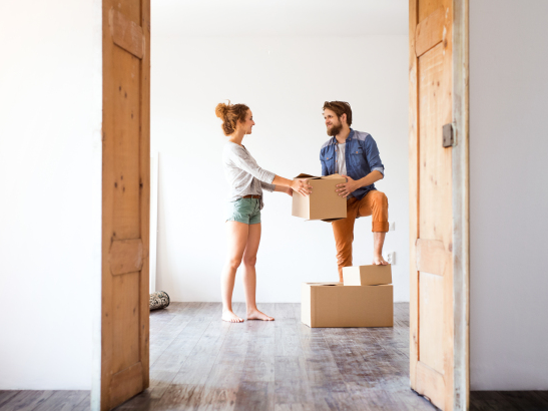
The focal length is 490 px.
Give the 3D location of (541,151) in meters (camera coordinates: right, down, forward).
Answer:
(1.11, -0.22, 2.04)

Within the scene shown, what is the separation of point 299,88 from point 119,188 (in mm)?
3194

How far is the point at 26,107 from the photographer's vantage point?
2.10m

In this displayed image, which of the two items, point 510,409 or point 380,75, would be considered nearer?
point 510,409

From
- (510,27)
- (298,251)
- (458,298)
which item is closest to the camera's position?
(458,298)

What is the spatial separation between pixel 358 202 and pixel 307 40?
6.65 feet

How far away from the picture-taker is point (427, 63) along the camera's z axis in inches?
78.5

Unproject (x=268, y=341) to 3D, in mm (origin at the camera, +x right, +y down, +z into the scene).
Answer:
(-31, 843, 3063)

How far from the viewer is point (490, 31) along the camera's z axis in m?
2.04

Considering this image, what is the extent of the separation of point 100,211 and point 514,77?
1.74 m

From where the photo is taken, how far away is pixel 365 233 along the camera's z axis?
475 centimetres

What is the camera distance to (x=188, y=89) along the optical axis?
4.86 metres

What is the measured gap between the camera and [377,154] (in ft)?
11.8

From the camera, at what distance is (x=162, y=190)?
4826 mm

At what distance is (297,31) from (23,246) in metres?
3.43

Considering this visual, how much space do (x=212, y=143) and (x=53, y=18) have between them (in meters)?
2.76

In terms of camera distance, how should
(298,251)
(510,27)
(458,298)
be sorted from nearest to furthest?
(458,298) → (510,27) → (298,251)

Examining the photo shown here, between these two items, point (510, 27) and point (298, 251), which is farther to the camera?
point (298, 251)

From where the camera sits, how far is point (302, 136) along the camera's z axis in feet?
15.8

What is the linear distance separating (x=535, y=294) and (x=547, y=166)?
1.75 ft

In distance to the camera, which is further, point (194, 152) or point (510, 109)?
point (194, 152)

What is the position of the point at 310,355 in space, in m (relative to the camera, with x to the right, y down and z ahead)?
(0.20, 0.83, 2.72)

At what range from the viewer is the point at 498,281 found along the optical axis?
2.03 meters
